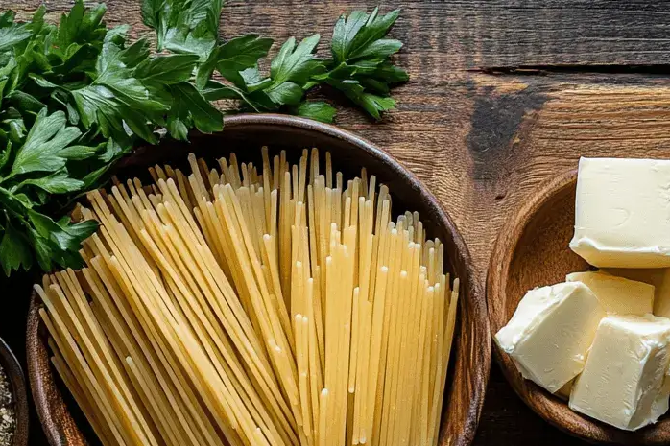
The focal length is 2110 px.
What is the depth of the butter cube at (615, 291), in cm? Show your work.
Endpoints: (566, 279), (653, 301)
Physical size ≈ 4.0 cm
Size in the image = sqrt((653 - 566)^2 + (301 - 279)^2) = 90 px
Distance = focal length * physical size / size in the image = 2110 * 4.0 / 90 = 93.8 cm
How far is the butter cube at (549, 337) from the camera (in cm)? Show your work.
Endpoints: (588, 286), (522, 376)
Physical size ≈ 4.9 cm
Size in the image = sqrt((588 - 522)^2 + (376 - 286)^2) = 112 px
Distance = focal length * physical size / size in the image = 2110 * 4.9 / 112 = 92.3 cm
